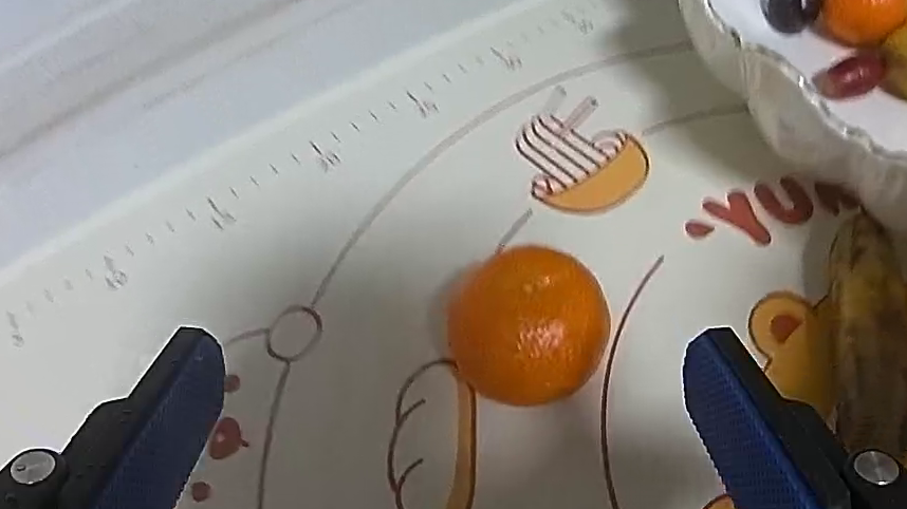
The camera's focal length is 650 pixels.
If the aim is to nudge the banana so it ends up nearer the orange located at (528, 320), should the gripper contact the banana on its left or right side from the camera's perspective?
right
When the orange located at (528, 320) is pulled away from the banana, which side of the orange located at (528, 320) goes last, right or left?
right
